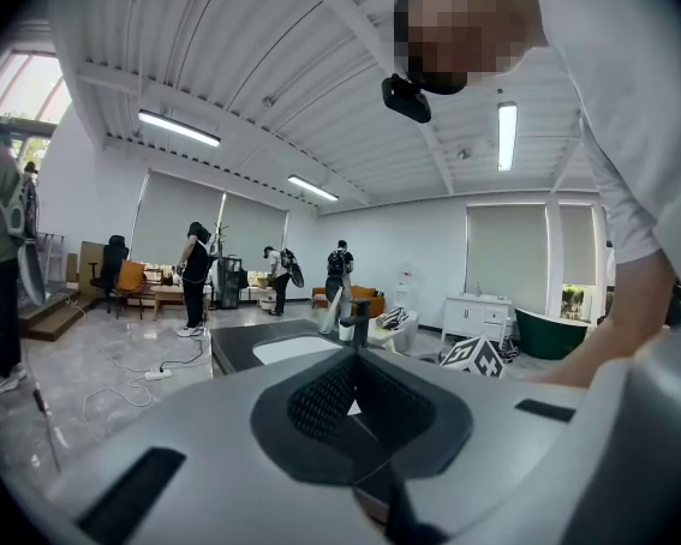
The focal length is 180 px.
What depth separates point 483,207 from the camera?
2.762 metres

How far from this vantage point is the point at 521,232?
2333 mm

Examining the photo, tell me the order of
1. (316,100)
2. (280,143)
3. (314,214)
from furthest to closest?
(314,214), (280,143), (316,100)

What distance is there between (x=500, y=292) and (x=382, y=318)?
2263 millimetres

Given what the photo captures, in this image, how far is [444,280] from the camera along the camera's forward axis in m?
3.204

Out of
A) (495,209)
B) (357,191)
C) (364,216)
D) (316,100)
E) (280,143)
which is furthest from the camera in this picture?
(364,216)

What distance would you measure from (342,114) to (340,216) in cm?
321.7

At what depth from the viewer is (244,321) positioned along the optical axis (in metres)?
2.990

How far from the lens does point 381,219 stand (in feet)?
13.583

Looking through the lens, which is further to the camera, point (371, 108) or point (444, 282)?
point (444, 282)

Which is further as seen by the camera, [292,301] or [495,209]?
[292,301]

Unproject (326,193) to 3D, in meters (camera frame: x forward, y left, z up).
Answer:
(3.414, 0.300, 1.563)

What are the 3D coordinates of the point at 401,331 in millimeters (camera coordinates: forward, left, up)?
(2264, -801, -796)

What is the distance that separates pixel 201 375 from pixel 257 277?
329.0 cm

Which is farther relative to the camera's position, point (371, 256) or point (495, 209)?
point (371, 256)

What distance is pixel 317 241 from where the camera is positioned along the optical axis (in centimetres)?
543.6

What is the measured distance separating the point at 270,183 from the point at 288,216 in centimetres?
109.0

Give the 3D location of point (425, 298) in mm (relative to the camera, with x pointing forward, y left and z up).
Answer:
(3416, -1715, -537)

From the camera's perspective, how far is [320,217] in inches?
214.82

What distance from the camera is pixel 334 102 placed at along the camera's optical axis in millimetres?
1567

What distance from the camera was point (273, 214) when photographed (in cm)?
456.0

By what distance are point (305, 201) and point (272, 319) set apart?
341.6cm

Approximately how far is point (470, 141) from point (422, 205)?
6.038 feet
